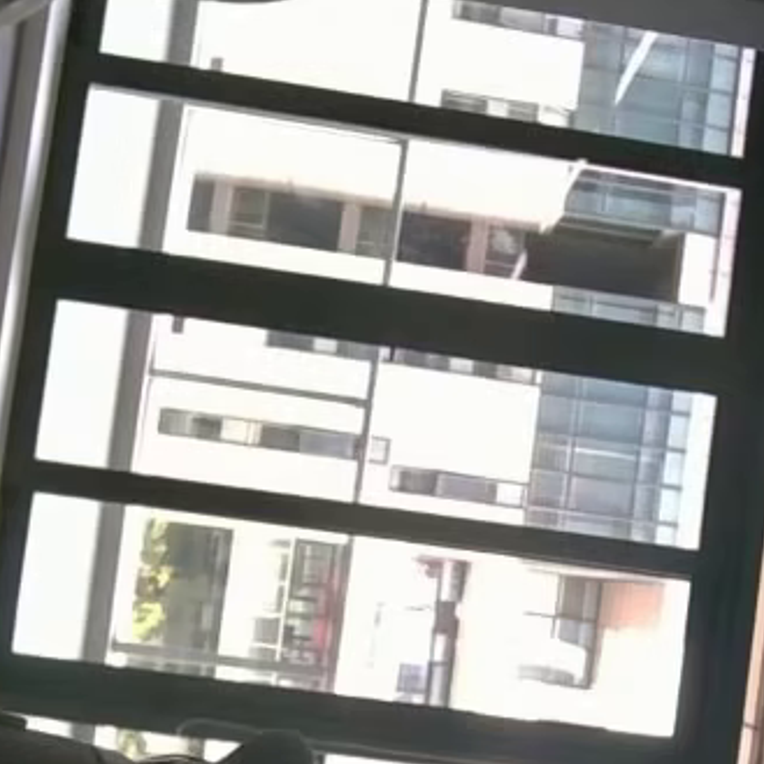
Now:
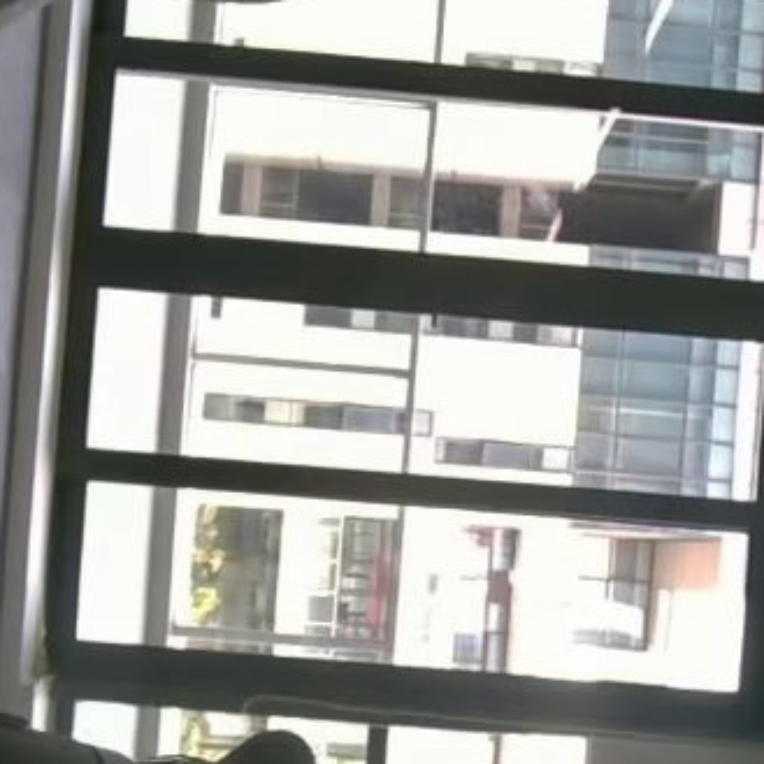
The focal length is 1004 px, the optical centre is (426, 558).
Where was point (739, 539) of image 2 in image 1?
[682, 584]
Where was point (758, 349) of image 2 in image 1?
[708, 400]
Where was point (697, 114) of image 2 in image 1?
[661, 171]
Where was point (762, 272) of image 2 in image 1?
[717, 325]
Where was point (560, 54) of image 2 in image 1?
[535, 98]
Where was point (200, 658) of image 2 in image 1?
[139, 677]
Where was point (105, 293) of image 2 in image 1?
[64, 304]
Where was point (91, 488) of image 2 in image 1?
[37, 499]
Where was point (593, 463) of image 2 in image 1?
[546, 500]
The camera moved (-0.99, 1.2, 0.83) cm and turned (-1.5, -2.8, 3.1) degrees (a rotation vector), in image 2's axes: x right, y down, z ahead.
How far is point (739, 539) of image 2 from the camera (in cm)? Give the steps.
In image 1: (682, 584)
Lens distortion: small
Corrected for the turn = (682, 584) rotated by (1.5, 2.8, -3.1) degrees = (735, 542)
Shift in x = 735 - 739 = -4 px, too small to triangulate
Depth ≈ 254.5 cm
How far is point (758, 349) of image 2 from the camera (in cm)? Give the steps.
In image 1: (708, 400)
Lens distortion: small
Corrected for the turn = (708, 400) rotated by (1.5, 2.8, -3.1) degrees = (753, 354)
Shift in x = 753 - 758 = -5 px, too small to triangulate
Depth ≈ 255.3 cm
